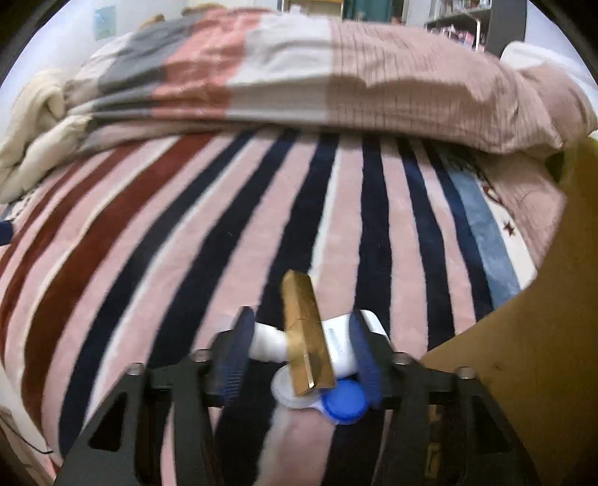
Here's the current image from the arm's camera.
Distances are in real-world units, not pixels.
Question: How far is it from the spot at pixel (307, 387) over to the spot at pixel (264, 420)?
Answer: About 4.7 cm.

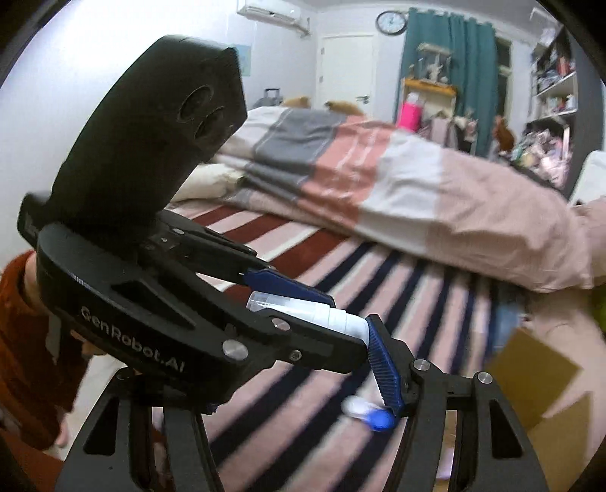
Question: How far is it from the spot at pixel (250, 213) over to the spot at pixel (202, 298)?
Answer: About 57.7 cm.

